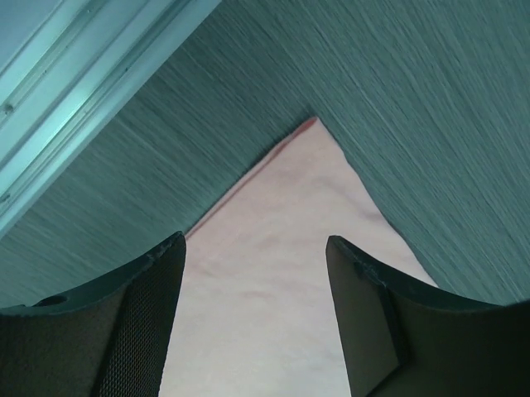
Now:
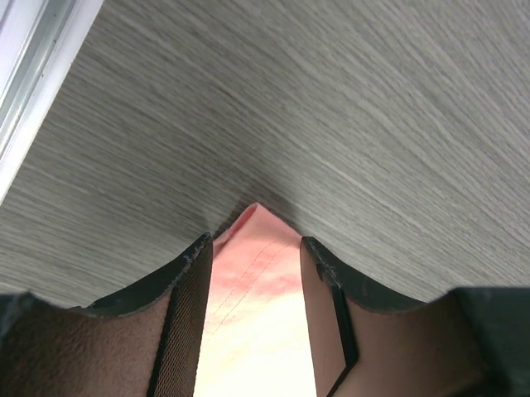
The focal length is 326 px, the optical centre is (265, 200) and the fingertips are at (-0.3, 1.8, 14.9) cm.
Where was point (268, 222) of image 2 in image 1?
[320, 136]
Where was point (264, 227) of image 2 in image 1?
[316, 139]
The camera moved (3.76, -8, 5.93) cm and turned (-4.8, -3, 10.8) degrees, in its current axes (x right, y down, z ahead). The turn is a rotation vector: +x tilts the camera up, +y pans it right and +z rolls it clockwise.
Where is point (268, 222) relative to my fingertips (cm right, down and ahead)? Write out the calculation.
Match in image 1: (320, 136)
Lens distortion: small
With the camera's turn undone = (320, 136) rotated by (4.8, 3, -10.8) degrees = (323, 95)
Parallax in y = 95 − 222 = -127 px
Pixels from centre = 95 − 200 = -105 px
Depth = (focal length × move down − pixels from centre × move ahead) / parallax = (326 × (-8) − (-105) × 5.93) / (-127) = (-2608 − (-622.65)) / (-127) = -1985.35 / (-127) = 15.6 cm
Right of the camera = (x − centre x) × depth / focal length = (268 − 265) × 15.6 / 326 = 0.1 cm
Down from the camera = (y − centre y) × depth / focal length = (222 − 200) × 15.6 / 326 = 1.1 cm
From the fingertips = (right, down, depth) − fingertips = (0.1, 1.1, 15.6) − (-0.3, 1.8, 14.9) = (0.4, -0.7, 0.7) cm
Between the fingers? maybe
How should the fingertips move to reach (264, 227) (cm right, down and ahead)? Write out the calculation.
Match in image 1: (316, 139)
Lens distortion: small
With the camera's turn undone = (316, 139) rotated by (4.8, 3, -10.8) degrees = (319, 99)
Parallax in y = 99 − 227 = -128 px
Pixels from centre = 99 − 200 = -101 px
Depth = (focal length × move down − pixels from centre × move ahead) / parallax = (326 × (-8) − (-101) × 5.93) / (-128) = (-2608 − (-598.93)) / (-128) = -2009.07 / (-128) = 15.7 cm
Right of the camera = (x − centre x) × depth / focal length = (264 − 265) × 15.7 / 326 = 0.0 cm
Down from the camera = (y − centre y) × depth / focal length = (227 − 200) × 15.7 / 326 = 1.3 cm
From the fingertips = (right, down, depth) − fingertips = (0.0, 1.3, 15.7) − (-0.3, 1.8, 14.9) = (0.3, -0.5, 0.8) cm
Between the fingers? maybe
